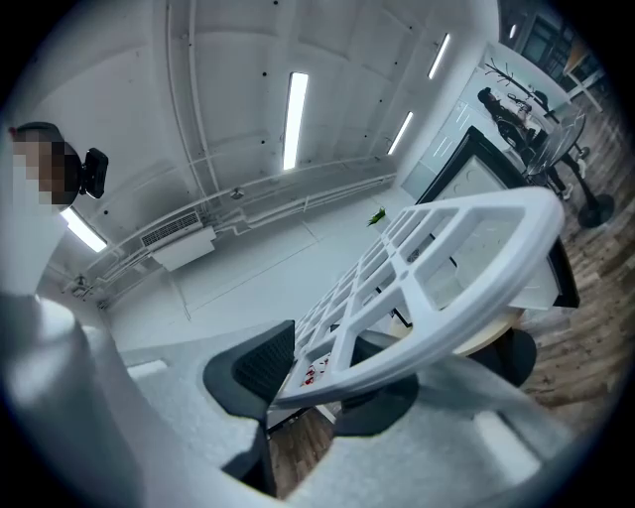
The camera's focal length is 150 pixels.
Looking at this photo, what's the depth of point (183, 294)? Give it in metres. Number only.
2.00
How far from the camera would you say point (288, 188) is? Give it in metres. Number only.
2.89
Tell me the distance from the camera to point (186, 276). Give it in metres. Number only.
2.16
what is distance of point (274, 156) to the camera
Give it in metres. Number only.
2.56
How far off is point (399, 153) from whoever took this picture? Give it in metres. Number only.
4.11
which is deeper point (400, 166) or point (222, 169)
point (400, 166)
how far is point (400, 166) from point (274, 156) in real life
Give it in metres. Number only.
4.23
